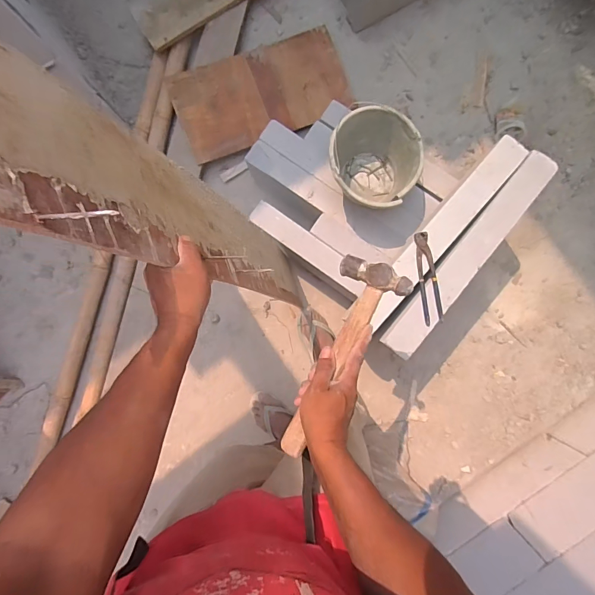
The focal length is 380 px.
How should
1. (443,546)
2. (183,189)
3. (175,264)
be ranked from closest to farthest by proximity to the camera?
(175,264)
(183,189)
(443,546)

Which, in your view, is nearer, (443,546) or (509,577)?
(509,577)

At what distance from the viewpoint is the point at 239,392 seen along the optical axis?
1287 millimetres

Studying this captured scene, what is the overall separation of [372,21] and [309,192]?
691 millimetres

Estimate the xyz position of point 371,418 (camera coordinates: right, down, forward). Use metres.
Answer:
(0.250, 0.406, 1.271)

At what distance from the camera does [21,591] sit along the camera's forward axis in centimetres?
24.4

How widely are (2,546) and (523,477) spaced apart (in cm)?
127.1

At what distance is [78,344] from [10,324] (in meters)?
0.279

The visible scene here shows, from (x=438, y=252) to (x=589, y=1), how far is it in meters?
1.246

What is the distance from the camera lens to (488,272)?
127.5 centimetres

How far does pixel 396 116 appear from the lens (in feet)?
3.205

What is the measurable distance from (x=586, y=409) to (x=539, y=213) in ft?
2.177

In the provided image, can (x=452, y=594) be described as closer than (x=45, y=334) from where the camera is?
Yes

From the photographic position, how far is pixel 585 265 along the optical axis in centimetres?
127.3

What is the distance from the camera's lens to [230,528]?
1.605ft

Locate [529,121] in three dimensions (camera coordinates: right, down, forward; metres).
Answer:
(0.798, -0.604, 1.300)

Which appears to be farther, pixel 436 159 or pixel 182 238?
pixel 436 159

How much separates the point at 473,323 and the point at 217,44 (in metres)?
1.301

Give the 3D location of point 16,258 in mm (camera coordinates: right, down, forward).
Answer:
(-985, -137, 1330)

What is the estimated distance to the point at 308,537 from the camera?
465 mm

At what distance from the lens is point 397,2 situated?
131.3 cm

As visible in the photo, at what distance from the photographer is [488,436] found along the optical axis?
4.108 feet

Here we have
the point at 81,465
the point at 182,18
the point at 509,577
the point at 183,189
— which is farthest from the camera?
the point at 182,18
